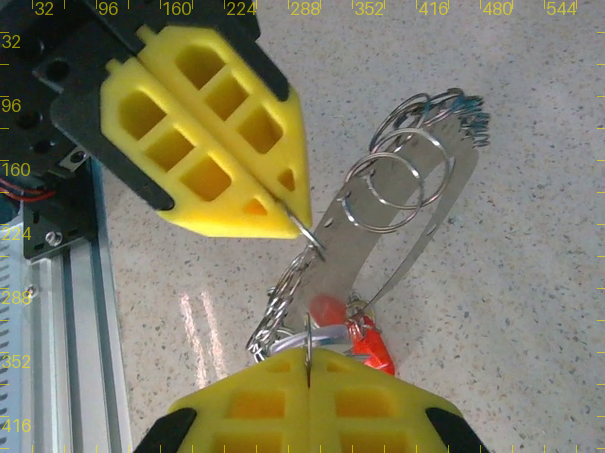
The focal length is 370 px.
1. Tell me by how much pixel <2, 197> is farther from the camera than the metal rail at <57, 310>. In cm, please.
6.8
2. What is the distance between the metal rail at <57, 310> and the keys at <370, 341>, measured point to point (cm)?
27.0
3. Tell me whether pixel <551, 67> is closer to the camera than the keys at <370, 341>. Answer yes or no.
No.
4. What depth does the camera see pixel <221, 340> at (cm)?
28.3
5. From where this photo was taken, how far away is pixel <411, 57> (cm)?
35.8
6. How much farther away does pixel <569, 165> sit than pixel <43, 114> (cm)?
17.6
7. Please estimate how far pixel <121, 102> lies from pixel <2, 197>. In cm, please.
40.4
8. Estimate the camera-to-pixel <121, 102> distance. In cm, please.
9.2
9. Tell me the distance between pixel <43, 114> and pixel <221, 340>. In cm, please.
21.2
